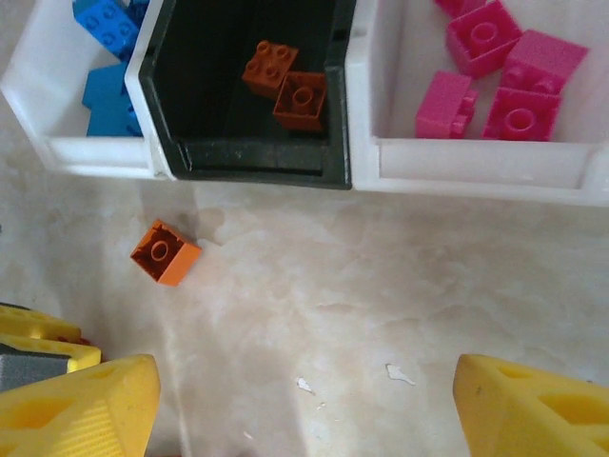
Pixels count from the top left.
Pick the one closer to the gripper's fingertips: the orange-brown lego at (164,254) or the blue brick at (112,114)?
The orange-brown lego
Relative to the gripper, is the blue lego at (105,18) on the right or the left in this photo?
Left
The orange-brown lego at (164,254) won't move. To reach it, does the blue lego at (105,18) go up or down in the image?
Down
